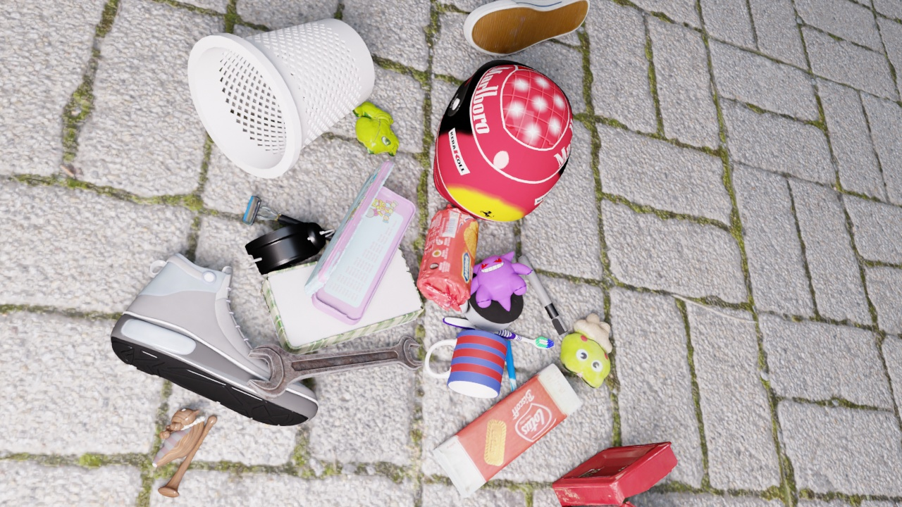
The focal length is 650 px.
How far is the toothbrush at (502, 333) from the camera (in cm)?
98.7
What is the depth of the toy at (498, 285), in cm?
94.4
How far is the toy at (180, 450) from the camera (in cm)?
75.4
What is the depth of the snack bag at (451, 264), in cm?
94.6
